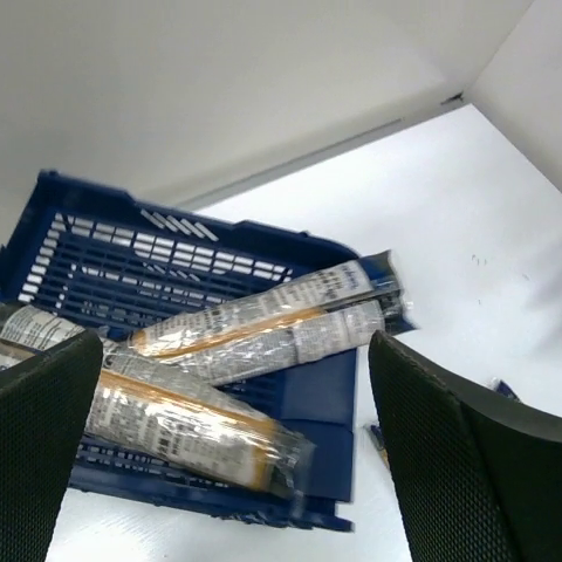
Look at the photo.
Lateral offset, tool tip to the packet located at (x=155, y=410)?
6.2 centimetres left
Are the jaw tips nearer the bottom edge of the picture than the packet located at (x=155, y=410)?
no
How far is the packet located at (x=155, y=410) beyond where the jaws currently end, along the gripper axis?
~5.6 centimetres
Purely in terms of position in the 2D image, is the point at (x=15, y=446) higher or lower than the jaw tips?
lower
